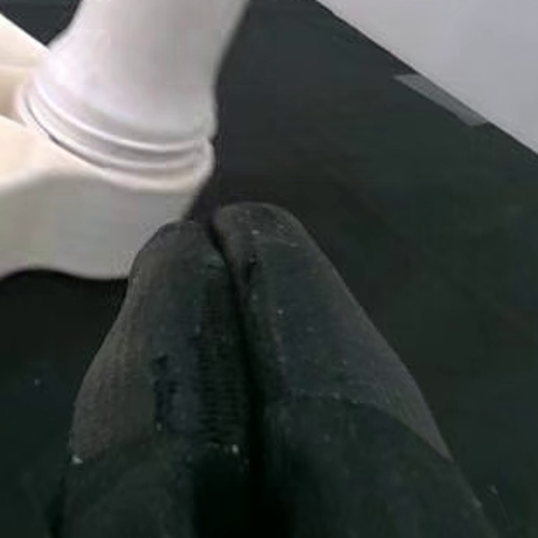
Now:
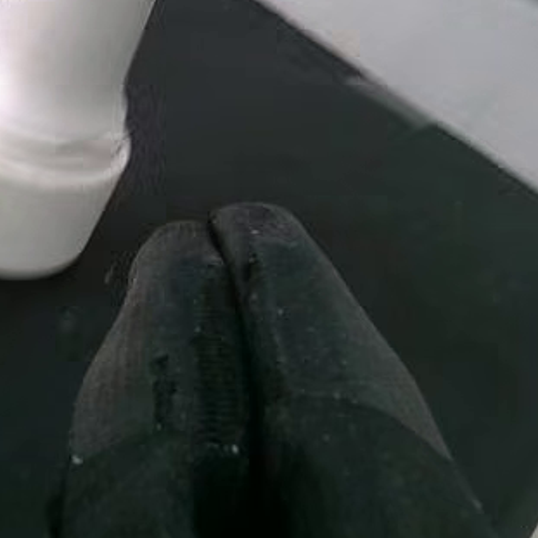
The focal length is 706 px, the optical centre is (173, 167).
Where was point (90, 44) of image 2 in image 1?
[180, 48]
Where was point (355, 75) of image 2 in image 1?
[410, 72]
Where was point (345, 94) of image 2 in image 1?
[401, 92]
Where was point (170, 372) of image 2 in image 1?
on the gripper
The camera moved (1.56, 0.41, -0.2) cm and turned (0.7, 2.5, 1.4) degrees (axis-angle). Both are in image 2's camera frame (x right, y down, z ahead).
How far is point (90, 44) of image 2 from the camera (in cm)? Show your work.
In image 1: (180, 48)
Lens distortion: small
With the camera's turn undone = (180, 48) rotated by (-0.7, -2.5, -1.4) degrees = (146, 57)
Shift in x = 146 - 90 = 56 px
Pixels from centre = 146 - 173 = -27 px
Depth = (focal length * move right - pixels from centre * move ahead) / shift = (706 * 1.56 - (-27) * (-0.2)) / 56 = (1101.36 - 5.4) / 56 = 1095.96 / 56 = 19.6 cm
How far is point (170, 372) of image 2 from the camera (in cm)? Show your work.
In image 1: it moves with the camera, so can't triangulate
Depth by eye ~ 6.4 cm
